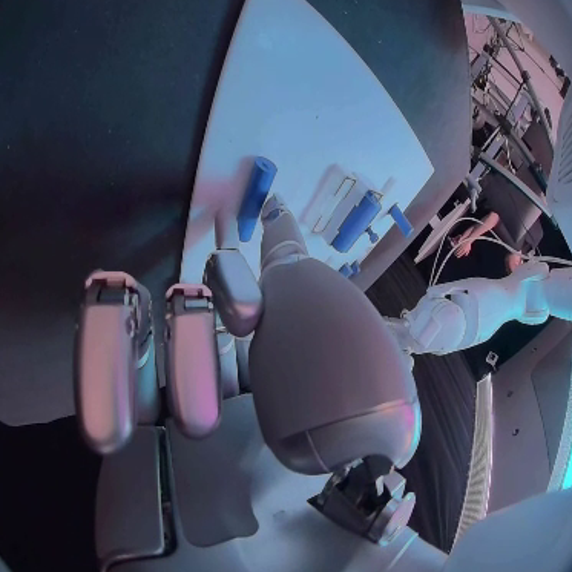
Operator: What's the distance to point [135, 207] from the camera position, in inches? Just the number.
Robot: 3.7
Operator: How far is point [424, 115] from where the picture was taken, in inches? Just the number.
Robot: 6.8
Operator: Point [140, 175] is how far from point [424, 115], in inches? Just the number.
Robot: 10.7
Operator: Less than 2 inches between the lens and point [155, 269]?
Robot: no
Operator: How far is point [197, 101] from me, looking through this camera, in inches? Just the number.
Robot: 3.0
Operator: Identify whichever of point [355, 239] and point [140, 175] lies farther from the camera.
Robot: point [355, 239]
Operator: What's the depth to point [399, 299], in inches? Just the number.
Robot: 72.4
